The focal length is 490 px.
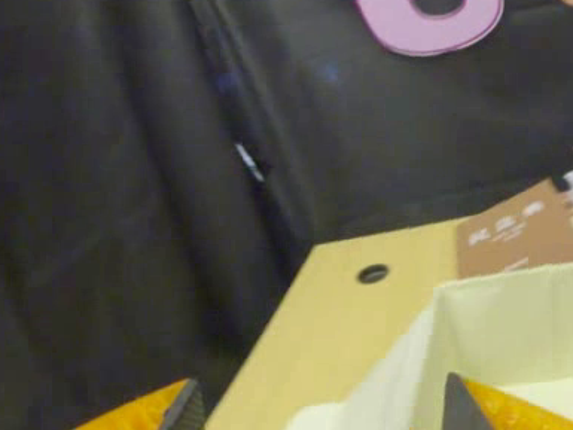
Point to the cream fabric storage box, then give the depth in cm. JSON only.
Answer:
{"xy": [552, 337], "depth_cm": 36.1}

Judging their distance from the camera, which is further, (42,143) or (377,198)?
(377,198)

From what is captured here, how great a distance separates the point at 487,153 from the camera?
0.902 m

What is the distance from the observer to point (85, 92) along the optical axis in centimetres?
75.6

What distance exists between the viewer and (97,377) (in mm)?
693

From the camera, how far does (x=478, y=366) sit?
0.404 meters

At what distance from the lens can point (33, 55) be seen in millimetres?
681

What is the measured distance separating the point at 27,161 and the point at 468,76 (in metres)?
0.790

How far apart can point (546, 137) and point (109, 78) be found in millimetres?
820

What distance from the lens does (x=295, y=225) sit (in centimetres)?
109.3

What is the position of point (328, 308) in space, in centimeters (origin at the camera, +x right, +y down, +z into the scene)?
(6.0, 15.9, 70.6)

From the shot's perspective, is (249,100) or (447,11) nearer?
(447,11)

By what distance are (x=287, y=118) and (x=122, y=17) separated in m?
0.419

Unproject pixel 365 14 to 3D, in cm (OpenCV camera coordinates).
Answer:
(14.9, -45.2, 87.5)

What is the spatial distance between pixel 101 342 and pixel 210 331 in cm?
23.7

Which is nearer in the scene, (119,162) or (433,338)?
(433,338)

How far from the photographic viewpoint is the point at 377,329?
1.994 feet

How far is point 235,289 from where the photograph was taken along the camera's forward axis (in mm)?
955
